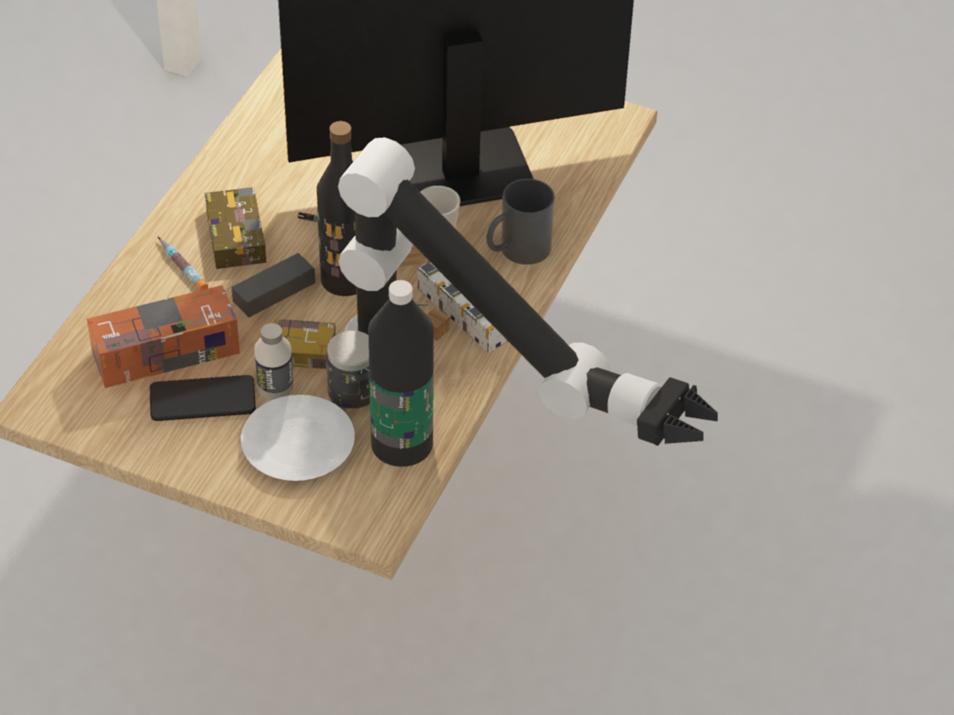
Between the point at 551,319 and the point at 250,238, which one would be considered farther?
the point at 551,319

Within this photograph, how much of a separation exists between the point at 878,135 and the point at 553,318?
2.892ft

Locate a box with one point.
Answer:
[458, 307]

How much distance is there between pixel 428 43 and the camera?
10.677ft

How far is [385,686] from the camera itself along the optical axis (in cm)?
356.3

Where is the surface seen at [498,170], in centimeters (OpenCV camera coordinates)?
(3.4, -29.8, 345.1)

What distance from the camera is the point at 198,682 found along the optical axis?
356.1 cm

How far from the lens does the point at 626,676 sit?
11.764 ft

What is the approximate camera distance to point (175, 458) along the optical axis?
3.04 m

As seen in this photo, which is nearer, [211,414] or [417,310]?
[417,310]

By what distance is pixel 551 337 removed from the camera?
3021 mm

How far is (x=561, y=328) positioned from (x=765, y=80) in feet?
2.87

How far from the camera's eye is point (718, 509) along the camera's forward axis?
383.2 cm

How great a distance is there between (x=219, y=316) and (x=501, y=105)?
586 millimetres

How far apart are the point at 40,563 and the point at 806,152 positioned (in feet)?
5.91

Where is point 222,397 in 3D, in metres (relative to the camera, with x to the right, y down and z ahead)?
(-0.366, 0.058, 3.110)

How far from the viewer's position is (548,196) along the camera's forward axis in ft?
10.81

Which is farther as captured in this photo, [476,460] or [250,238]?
[476,460]

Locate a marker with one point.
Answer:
(184,265)
